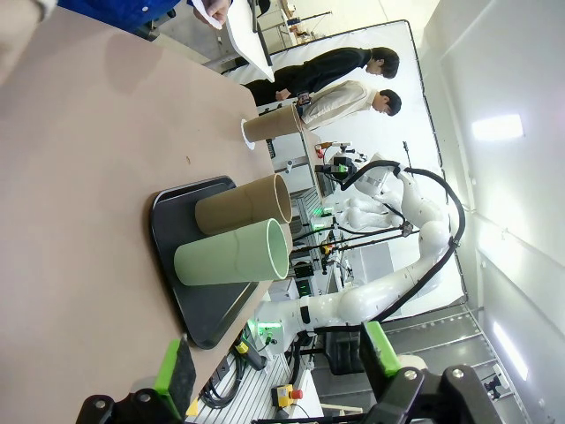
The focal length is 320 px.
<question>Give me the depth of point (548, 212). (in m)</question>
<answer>Around 2.262 m.</answer>
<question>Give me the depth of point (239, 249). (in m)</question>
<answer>Around 0.411 m.</answer>
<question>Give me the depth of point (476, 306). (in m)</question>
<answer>Around 3.953 m.</answer>
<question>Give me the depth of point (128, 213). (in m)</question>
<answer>Around 0.389 m.</answer>
